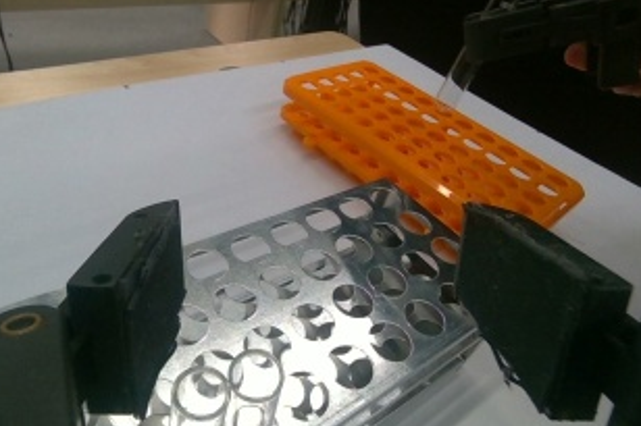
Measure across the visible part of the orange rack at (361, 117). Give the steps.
Actual span ≈ 24.0 cm
Edge pixels: (292, 79), (549, 225)
Span in pixels = √((549 − 292)² + (225 − 79)²) = 296 px
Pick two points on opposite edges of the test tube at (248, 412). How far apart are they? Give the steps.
Actual span ≈ 1.6 cm
Edge pixels: (228, 409), (273, 416)
Span in pixels = √((273 − 228)² + (416 − 409)²) = 46 px
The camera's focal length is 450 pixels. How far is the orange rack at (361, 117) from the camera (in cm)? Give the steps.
Depth = focal length × actual span ÷ span in pixels = 450 × 24.0 ÷ 296 = 36.5 cm
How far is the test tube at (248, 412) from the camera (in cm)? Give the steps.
Depth = focal length × actual span ÷ span in pixels = 450 × 1.6 ÷ 46 = 15.7 cm
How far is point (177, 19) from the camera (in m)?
2.346
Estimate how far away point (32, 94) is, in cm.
44.0
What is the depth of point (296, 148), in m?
0.416
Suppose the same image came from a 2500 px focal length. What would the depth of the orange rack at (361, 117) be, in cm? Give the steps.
Depth = focal length × actual span ÷ span in pixels = 2500 × 24.0 ÷ 296 = 202.7 cm
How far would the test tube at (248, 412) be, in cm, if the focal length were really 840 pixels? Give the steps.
Depth = focal length × actual span ÷ span in pixels = 840 × 1.6 ÷ 46 = 29.2 cm
